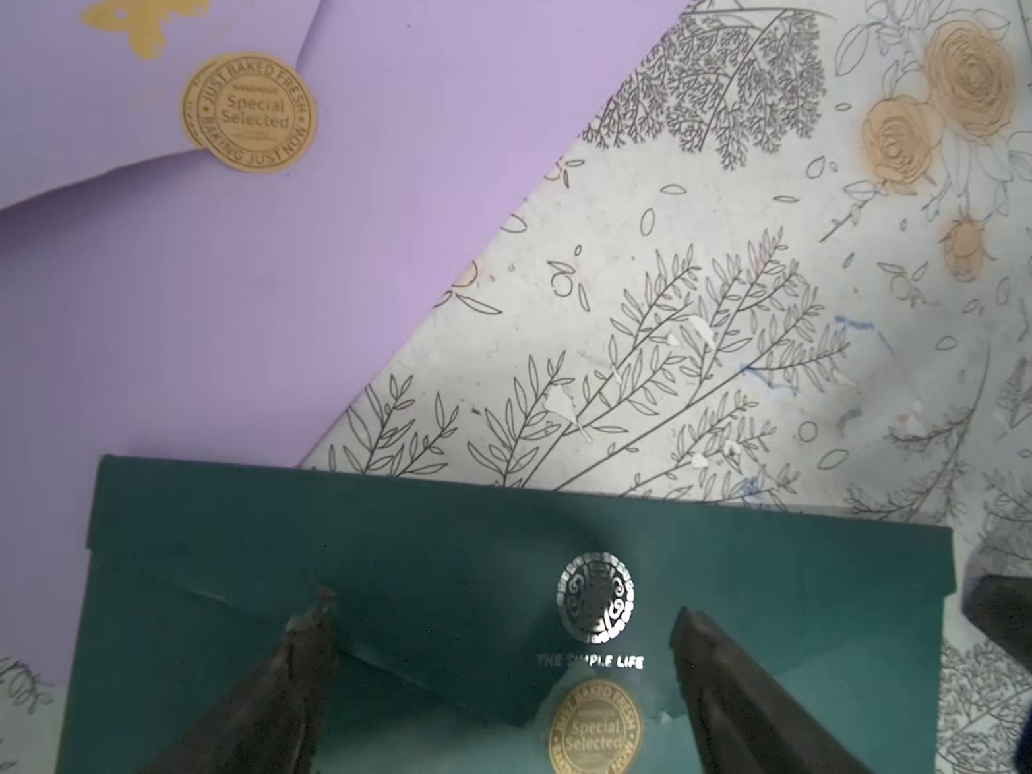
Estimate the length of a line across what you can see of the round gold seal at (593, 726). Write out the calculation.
Actual size ≈ 2.3 cm
Edges: (551, 726), (641, 726)
Size in the image = 641 - 551 = 90 px
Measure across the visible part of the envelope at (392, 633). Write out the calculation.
Actual size ≈ 22.0 cm
Edges: (82, 614), (938, 669)
Size in the image = sqrt((938 - 82)^2 + (669 - 614)^2) = 858 px
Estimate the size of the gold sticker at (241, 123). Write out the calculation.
Actual size ≈ 2.6 cm
Edges: (219, 158), (283, 62)
Size in the image = sqrt((283 - 219)^2 + (158 - 62)^2) = 115 px
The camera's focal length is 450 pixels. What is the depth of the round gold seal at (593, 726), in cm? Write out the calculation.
Depth = focal length * actual size / size in the image = 450 * 2.3 / 90 = 11.5 cm
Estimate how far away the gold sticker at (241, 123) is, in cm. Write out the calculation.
Depth = focal length * actual size / size in the image = 450 * 2.6 / 115 = 10.2 cm
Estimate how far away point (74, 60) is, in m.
0.095
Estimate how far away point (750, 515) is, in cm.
12.0
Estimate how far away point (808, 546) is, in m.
0.122
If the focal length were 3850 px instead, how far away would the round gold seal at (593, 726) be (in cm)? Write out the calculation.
Depth = focal length * actual size / size in the image = 3850 * 2.3 / 90 = 98.4 cm
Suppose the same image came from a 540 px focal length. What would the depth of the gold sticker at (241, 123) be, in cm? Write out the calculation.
Depth = focal length * actual size / size in the image = 540 * 2.6 / 115 = 12.2 cm
